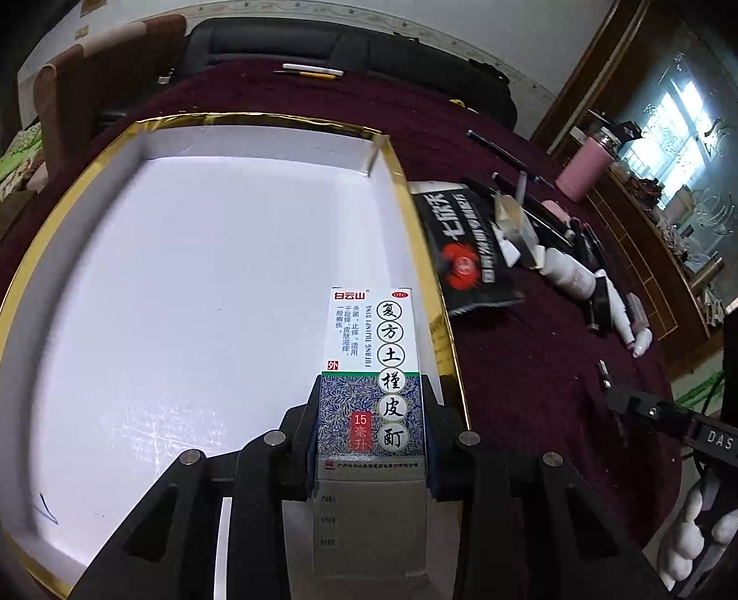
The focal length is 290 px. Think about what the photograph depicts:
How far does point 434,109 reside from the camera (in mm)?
459

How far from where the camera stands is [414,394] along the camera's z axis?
9.5cm

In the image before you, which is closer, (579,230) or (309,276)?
(309,276)

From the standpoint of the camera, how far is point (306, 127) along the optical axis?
0.193 m

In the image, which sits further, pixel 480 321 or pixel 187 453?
pixel 480 321

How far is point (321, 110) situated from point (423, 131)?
14.8 cm

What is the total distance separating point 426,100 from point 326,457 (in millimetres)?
630

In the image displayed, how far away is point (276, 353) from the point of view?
12.9 cm

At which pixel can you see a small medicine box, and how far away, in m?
(373, 370), 0.100 m

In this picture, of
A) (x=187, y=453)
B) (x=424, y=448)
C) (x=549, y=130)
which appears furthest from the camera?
(x=549, y=130)

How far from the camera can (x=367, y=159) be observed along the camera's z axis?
21.7 centimetres

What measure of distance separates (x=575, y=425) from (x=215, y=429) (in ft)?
0.780

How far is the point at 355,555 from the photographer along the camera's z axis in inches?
2.59

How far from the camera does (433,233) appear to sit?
159 millimetres

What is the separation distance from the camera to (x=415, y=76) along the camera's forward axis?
3.557 ft

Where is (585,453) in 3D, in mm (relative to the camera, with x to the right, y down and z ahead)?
(170, 118, 150)

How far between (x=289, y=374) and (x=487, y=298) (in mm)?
114

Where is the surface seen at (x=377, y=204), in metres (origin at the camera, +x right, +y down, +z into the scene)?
(0.006, -0.070, 0.202)

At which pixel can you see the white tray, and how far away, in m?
(191,286), 0.133 m

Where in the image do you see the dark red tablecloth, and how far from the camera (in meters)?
(531, 370), 0.177 meters

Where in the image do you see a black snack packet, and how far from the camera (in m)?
(466, 249), 0.158 m

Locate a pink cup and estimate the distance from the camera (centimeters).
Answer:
[580,172], 40.0 centimeters
